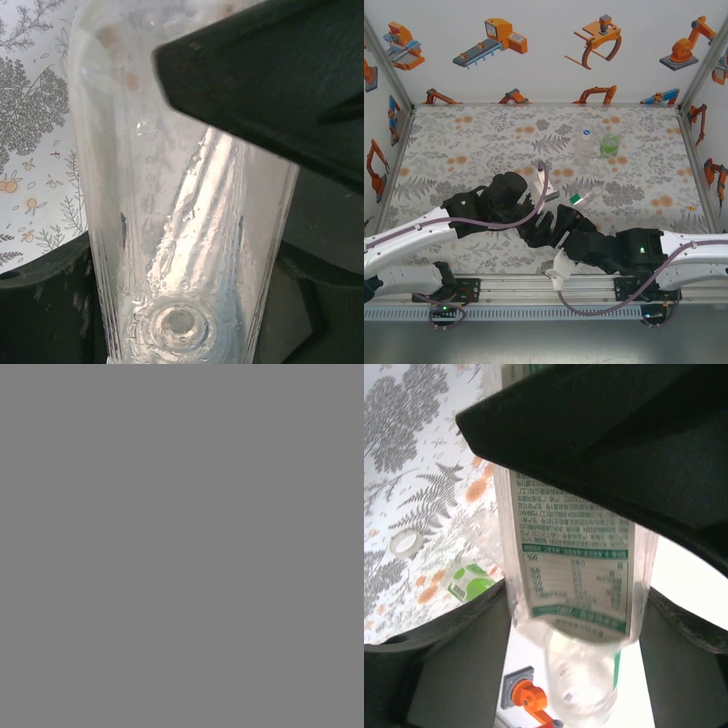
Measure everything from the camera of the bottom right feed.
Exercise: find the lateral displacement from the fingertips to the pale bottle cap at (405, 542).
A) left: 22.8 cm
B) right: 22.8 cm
A
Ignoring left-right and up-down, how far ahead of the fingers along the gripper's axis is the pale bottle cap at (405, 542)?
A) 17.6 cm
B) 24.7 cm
A
